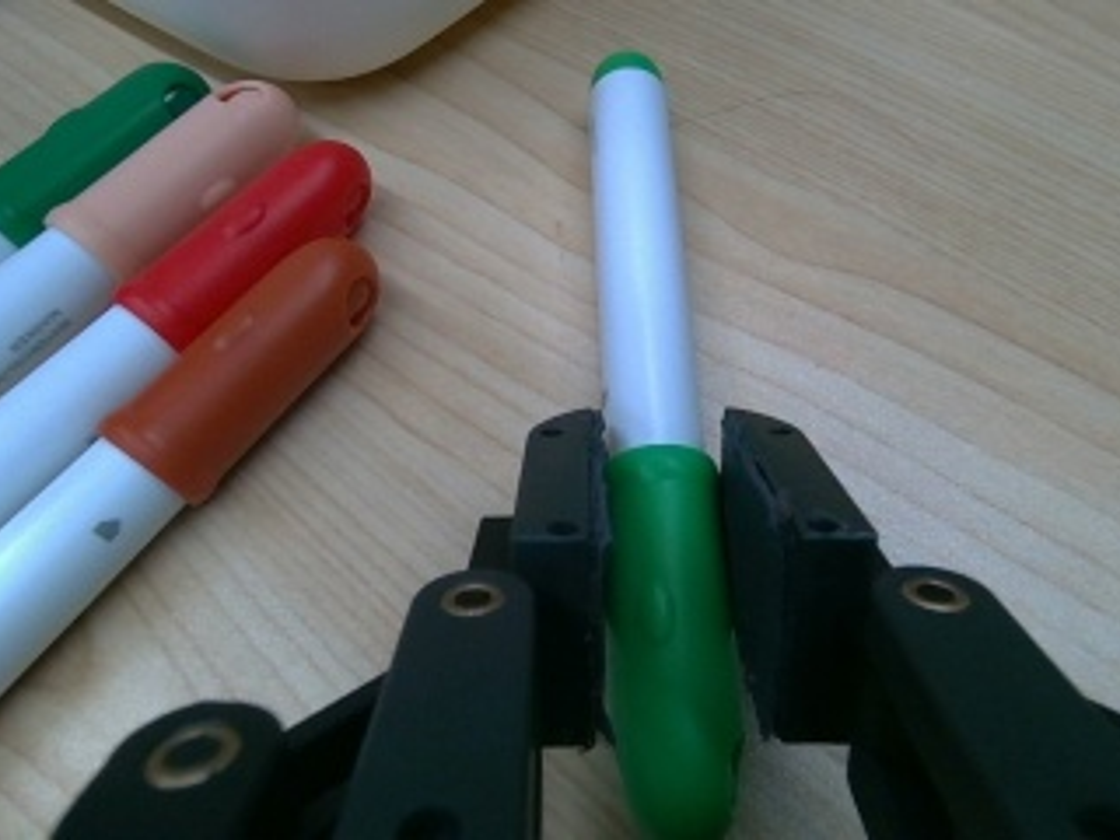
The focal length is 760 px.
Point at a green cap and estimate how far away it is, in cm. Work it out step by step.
Pixel: (106, 131)
Opposite edges: (63, 116), (103, 174)
Apparent size = √((103 - 63)² + (174 - 116)²) = 70 px
Physical size ≈ 1.3 cm
Depth = focal length · physical size / apparent size = 760 · 1.3 / 70 = 14.1 cm
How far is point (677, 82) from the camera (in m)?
0.163
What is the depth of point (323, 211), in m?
0.129
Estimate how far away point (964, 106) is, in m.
0.159
